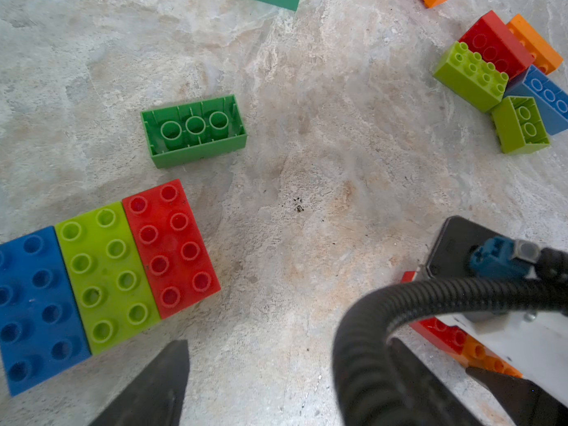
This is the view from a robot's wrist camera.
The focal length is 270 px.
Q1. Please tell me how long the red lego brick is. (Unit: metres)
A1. 0.061

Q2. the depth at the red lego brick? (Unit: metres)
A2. 0.144

